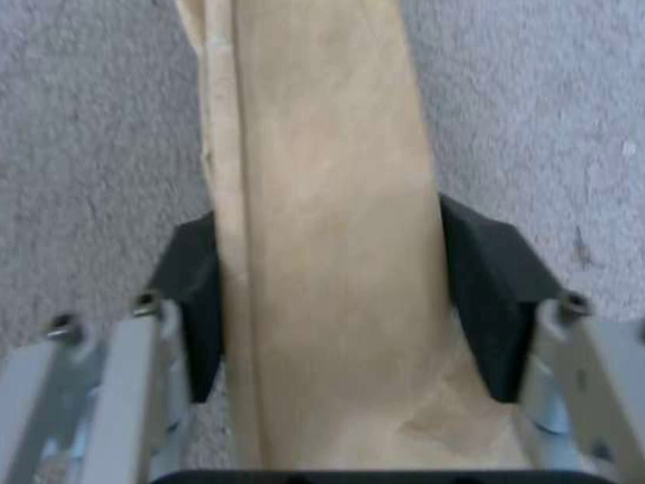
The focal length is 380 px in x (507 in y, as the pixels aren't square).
How much more remote from the camera is pixel (521, 19) than pixel (514, 317)?
3.1 inches
What depth would a depth sensor at the camera report for pixel (459, 111)?
6.4 inches
Give me the depth of pixel (136, 177).
5.6 inches
For this image, determine the depth of pixel (439, 109).
6.4 inches
Quick check: how far is pixel (459, 111) from pixel (136, 177)?
5.2 inches
What is the distance between the camera and pixel (96, 232)?
5.5 inches
Is the camera more than 9.3 inches away from pixel (524, 207)? Write 1 for yes and 0 for no.
0
Please give distance of pixel (524, 207) from pixel (439, 109).
1.9 inches
